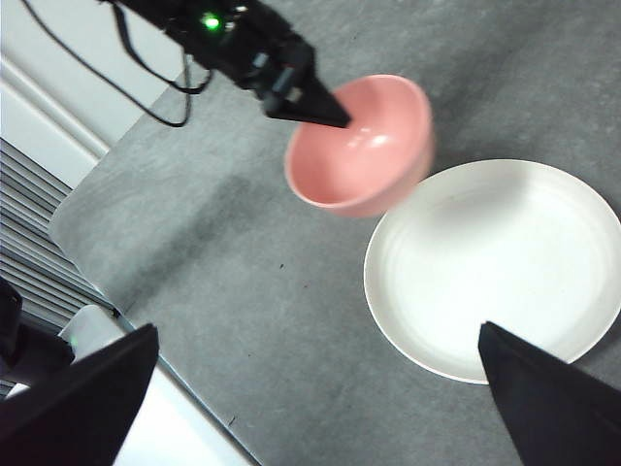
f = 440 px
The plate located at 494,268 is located 283 mm from the end effector's fingertips.
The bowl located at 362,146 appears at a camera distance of 408 mm.
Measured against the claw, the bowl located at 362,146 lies right.
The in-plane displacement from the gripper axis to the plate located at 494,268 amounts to 146 mm to the right and 89 mm down.
